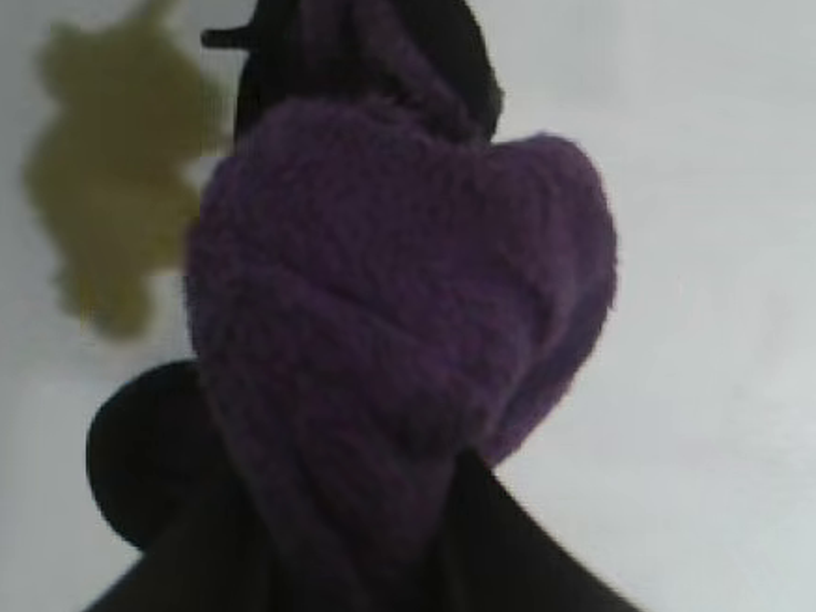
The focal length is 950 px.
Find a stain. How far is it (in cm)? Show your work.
Position in the image: (116, 181)
Edges: (48, 120), (218, 144)
Apparent span = √((218 − 48)² + (144 − 120)²) = 172 px
Actual span ≈ 3.8 cm
Distance = focal length × actual span ÷ apparent span = 950 × 3.8 ÷ 172 = 21.0 cm
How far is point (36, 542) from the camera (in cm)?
22.5
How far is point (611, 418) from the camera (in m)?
0.22
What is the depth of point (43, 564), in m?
0.23
